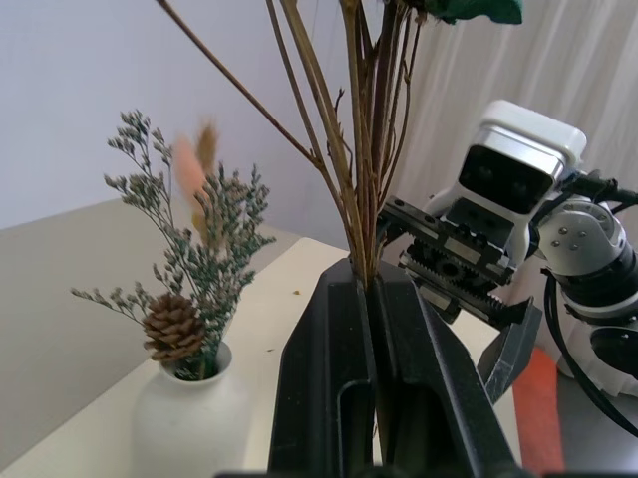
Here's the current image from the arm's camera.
please estimate depth for the point at (569, 271)
Report lengths in mm. No need to be exact.

approximately 291 millimetres

Measure how far the point at (185, 303) and the point at (569, 271) are from each other. Report lengths in mm. No need to be exact.

approximately 274 millimetres

Tell me the distance from the viewpoint to the point at (611, 59). Report lengths in mm. No need to be exact.

approximately 1251 millimetres

The point at (212, 353) is it farther from camera than the point at (472, 239)? Yes or no?

yes

Looking at this photo, what's the depth of the point at (185, 303)? Report lengths in mm. No need to be exact.

approximately 235 millimetres

Distance of the point at (150, 200) from the lens? Report lengths in mm. No need to be exact.

approximately 220 millimetres

How far off is the point at (150, 200) from the point at (611, 59)? Report lengths in mm. No need to be exact.

approximately 1573 millimetres

How much is the distance from the point at (545, 156) to the point at (472, 239)? Report lengths in mm. No need to be exact.

approximately 51 millimetres

